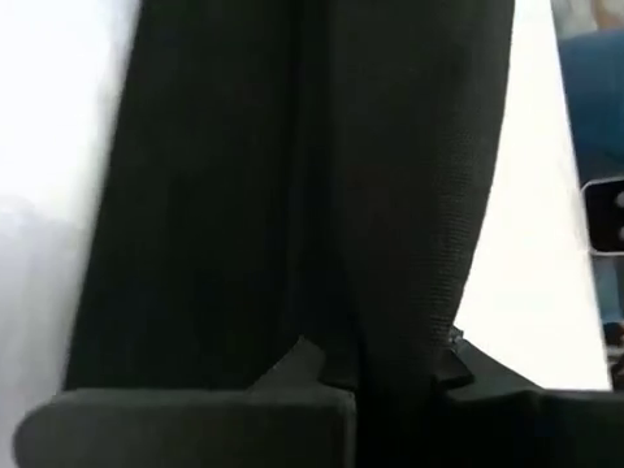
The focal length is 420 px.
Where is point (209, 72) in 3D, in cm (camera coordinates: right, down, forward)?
(-2.6, -4.2, 11.1)

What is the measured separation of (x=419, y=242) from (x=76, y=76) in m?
0.081

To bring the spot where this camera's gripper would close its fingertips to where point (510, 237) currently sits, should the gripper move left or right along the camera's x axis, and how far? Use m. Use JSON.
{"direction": "right", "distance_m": 0.076}

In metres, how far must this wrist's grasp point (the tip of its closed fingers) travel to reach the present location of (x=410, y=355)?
0.039

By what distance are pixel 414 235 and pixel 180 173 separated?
5.9 cm

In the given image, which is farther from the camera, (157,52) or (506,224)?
(506,224)

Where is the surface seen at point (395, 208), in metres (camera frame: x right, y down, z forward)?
(0.017, -0.005, 0.082)

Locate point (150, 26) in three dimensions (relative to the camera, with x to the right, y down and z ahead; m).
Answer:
(-0.039, -0.050, 0.103)

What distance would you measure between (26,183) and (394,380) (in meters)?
0.081

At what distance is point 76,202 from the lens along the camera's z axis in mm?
91

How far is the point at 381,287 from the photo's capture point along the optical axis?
0.266ft

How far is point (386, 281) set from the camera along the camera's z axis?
81 mm

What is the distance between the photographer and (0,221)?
0.272 feet

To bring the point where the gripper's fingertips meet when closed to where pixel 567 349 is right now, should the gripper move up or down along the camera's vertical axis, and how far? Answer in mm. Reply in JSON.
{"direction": "down", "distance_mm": 40}

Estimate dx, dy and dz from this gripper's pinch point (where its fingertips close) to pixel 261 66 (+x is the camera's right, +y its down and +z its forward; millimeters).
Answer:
(-28, -66, 7)

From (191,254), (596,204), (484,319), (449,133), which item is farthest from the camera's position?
(596,204)

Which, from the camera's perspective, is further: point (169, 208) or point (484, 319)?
point (484, 319)

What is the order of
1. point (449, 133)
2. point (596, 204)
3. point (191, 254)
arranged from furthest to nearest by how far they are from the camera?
point (596, 204) → point (191, 254) → point (449, 133)

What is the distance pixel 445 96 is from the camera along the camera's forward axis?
82 mm

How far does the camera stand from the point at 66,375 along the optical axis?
0.287 feet

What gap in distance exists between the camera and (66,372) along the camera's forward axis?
8.8 centimetres

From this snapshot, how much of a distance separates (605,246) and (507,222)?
3.37 inches

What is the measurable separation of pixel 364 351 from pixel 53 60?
0.287 ft

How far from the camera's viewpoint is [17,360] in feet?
0.271

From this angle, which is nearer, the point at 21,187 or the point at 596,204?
the point at 21,187

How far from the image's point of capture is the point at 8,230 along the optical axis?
8.4 cm
